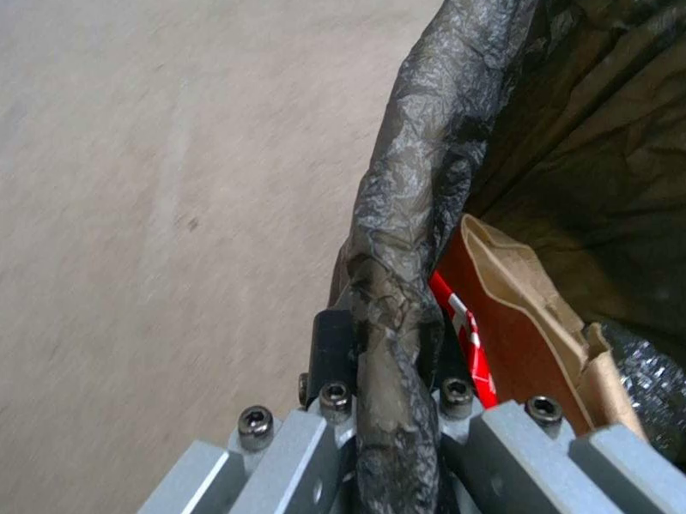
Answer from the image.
(1) Which object, the spot at column 144, row 428 or the spot at column 300, row 64, has more distance to the camera? Reply in plain English.
Solution: the spot at column 300, row 64
(2) i need the depth for the spot at column 340, row 13
Reply in plain English.
Solution: Around 46.6 inches.
(3) Estimate the camera's range to the spot at column 180, row 87. Reply in plain English.
Solution: Estimated at 39.6 inches.
(4) Estimate the distance between the camera and the spot at column 38, row 449. Reply in plain English.
Solution: Depth: 22.0 inches.
